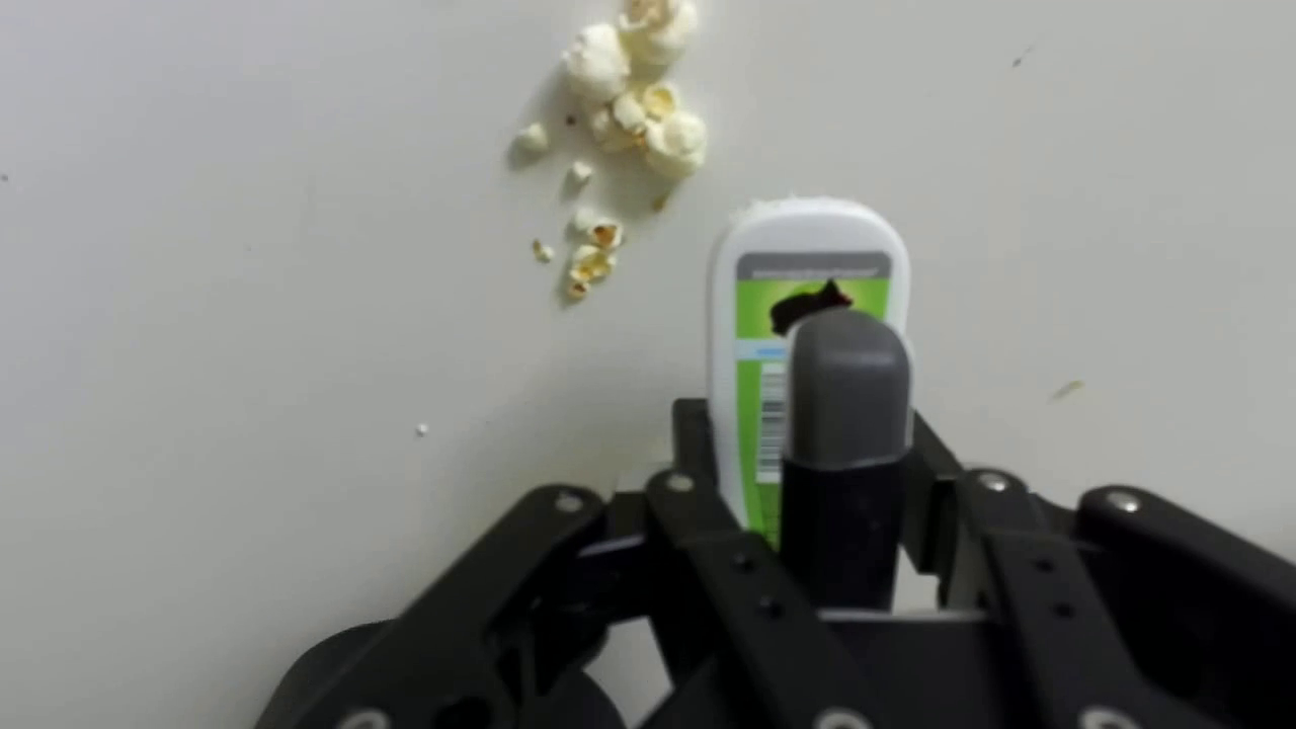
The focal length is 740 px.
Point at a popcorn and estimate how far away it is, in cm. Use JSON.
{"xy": [595, 59], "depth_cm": 18.8}
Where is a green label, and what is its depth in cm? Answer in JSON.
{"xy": [794, 285], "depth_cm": 15.5}
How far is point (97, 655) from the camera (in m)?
0.30
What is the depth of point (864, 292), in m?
0.16
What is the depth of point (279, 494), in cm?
25.9
